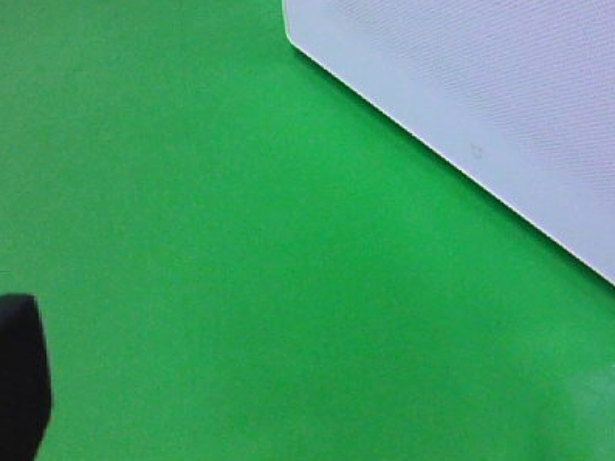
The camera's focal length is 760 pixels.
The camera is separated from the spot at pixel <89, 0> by 0.605m.
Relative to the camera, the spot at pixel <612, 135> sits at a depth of 0.339m.
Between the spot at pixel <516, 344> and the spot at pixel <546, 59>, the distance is 0.146m.
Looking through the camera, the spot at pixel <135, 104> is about 0.528m away.
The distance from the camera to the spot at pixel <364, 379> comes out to 0.390m.
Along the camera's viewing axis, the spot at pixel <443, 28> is 0.393m out.
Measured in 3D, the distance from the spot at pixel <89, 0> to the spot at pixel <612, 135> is 0.433m.
